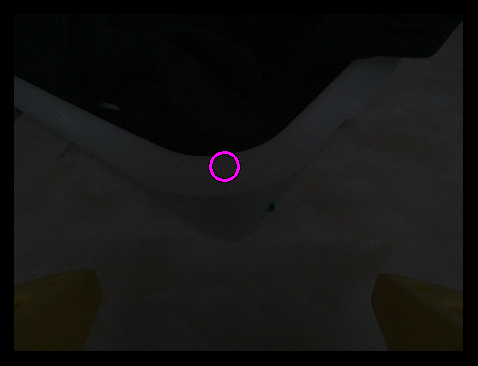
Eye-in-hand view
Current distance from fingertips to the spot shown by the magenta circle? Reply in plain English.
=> About 0.04 m straight-line.
